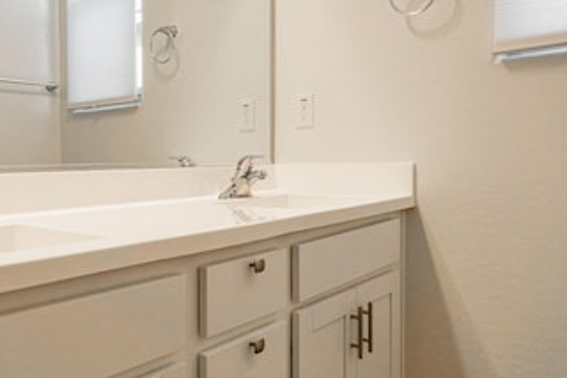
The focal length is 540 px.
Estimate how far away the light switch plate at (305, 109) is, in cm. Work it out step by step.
Edge pixels: (305, 93), (306, 129)
Actual size ~ 12.3 cm
Size in pixels = sqrt((306 - 305)**2 + (129 - 93)**2) = 36 px
Depth = focal length * actual size / size in pixels = 540 * 12.3 / 36 = 184.5 cm
